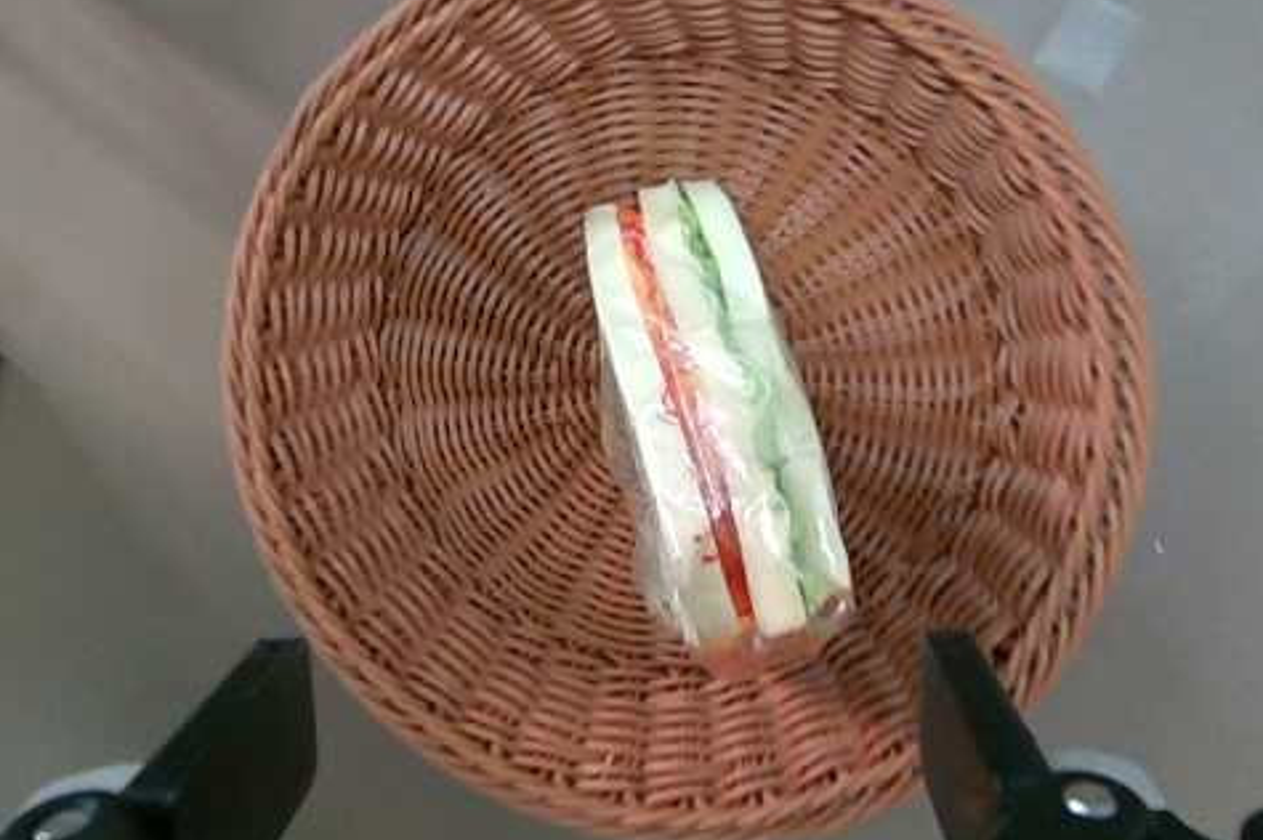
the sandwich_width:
51 millimetres.
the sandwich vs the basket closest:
The sandwich.
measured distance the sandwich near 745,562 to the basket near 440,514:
168 millimetres.
